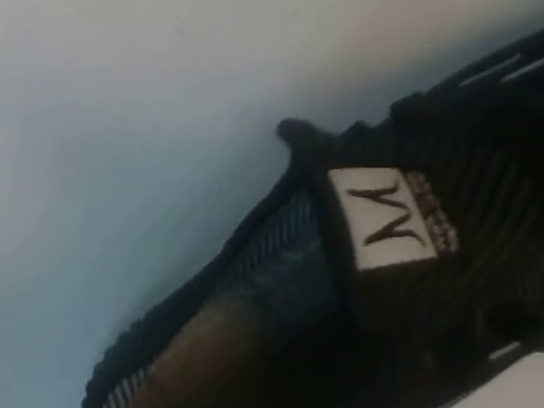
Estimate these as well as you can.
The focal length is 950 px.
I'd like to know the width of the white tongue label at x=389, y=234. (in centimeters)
The white tongue label at x=389, y=234 has a width of 2.1 cm.

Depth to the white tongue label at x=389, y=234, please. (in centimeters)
From the lens, the white tongue label at x=389, y=234 is about 25.3 cm away.

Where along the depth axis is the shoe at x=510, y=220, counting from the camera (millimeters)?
In camera coordinates, the shoe at x=510, y=220 has a depth of 260 mm.

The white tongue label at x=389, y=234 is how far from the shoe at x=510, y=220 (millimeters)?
The shoe at x=510, y=220 and the white tongue label at x=389, y=234 sit about 35 mm from each other.

